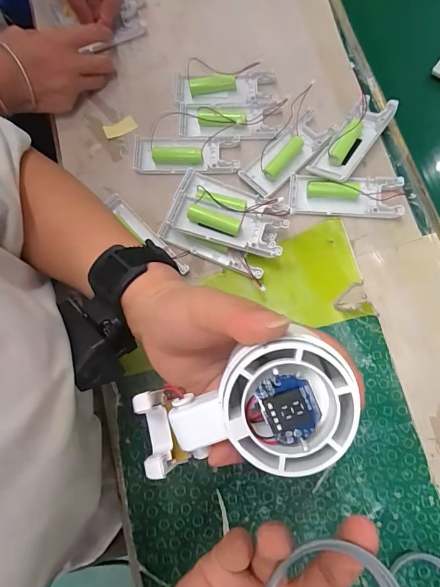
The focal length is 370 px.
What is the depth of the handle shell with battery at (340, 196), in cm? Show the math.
Endpoints: (289, 191), (402, 193)
Actual size ≈ 10.7 cm
Size in the image = √((402 - 289)² + (193 - 191)²) = 113 px
Distance from the camera = focal length · actual size / size in the image = 370 · 10.7 / 113 = 35.0 cm
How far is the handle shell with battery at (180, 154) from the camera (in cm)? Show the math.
Endpoints: (134, 161), (239, 161)
Actual size ≈ 10.5 cm
Size in the image = 239 - 134 = 105 px
Distance from the camera = focal length · actual size / size in the image = 370 · 10.5 / 105 = 37.0 cm
